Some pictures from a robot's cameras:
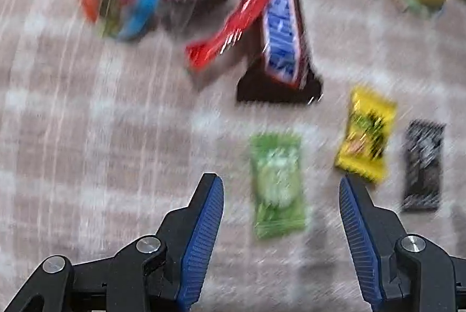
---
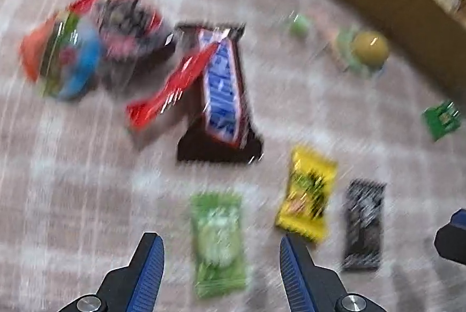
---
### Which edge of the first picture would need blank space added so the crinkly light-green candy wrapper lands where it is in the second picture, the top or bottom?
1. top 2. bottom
1

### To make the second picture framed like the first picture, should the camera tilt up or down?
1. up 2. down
2

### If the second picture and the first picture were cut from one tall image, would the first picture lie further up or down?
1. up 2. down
2

